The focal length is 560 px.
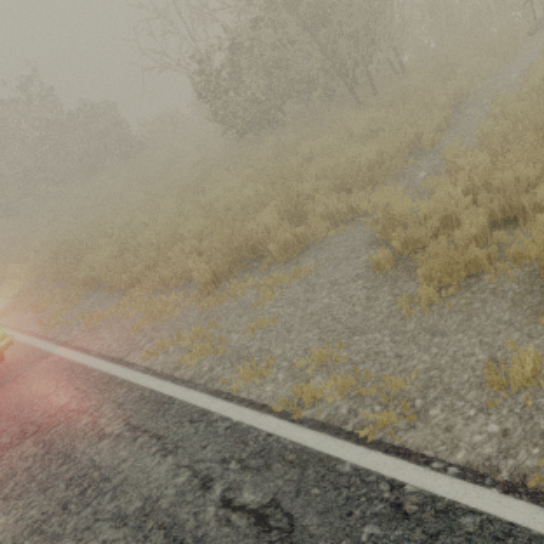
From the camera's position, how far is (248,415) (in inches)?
209

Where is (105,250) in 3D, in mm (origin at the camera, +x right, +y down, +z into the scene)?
(-3567, -390, 13484)

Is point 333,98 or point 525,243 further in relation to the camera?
point 333,98

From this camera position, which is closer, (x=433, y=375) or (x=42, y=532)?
(x=433, y=375)

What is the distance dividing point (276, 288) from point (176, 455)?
337 centimetres

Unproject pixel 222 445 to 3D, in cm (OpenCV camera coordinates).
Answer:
(-43, 158, 504)

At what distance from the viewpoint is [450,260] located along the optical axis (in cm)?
571

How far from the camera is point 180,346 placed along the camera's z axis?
792 centimetres

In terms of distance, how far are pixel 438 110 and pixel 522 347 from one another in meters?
9.27

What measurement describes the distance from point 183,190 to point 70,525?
11.5 metres

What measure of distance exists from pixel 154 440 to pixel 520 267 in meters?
4.10

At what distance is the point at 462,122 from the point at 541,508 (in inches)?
396

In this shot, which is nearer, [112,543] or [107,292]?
[112,543]

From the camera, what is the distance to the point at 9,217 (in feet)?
104

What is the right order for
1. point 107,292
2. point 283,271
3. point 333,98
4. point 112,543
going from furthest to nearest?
point 333,98 → point 107,292 → point 283,271 → point 112,543

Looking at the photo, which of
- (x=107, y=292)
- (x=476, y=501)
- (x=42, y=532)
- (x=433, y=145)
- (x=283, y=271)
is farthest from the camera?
(x=107, y=292)

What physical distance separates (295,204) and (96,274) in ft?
16.0

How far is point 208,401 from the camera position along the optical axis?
19.4ft

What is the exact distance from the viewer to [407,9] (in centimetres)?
2306

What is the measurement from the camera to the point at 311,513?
3.74m

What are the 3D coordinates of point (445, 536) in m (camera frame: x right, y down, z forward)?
(1.03, 1.58, 3.04)

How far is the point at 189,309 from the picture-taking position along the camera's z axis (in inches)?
357

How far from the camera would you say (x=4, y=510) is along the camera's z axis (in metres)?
5.82
